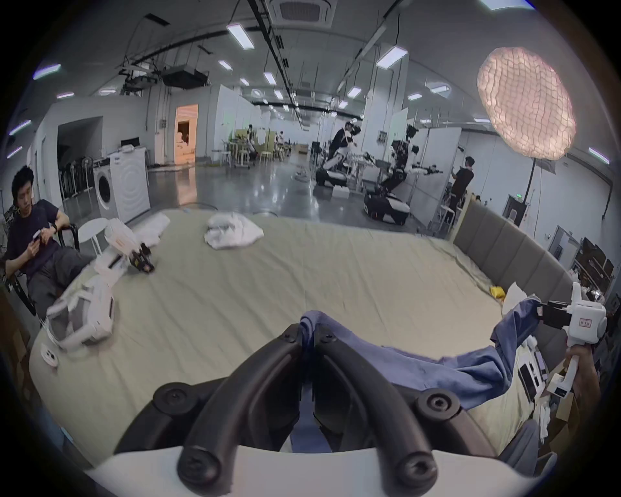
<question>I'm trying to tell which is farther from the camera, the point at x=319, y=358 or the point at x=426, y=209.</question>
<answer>The point at x=426, y=209.</answer>
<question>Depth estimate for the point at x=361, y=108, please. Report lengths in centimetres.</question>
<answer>524 cm.</answer>
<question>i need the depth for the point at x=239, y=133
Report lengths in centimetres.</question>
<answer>531 cm.</answer>
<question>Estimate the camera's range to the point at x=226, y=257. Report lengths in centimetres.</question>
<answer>57 cm.</answer>
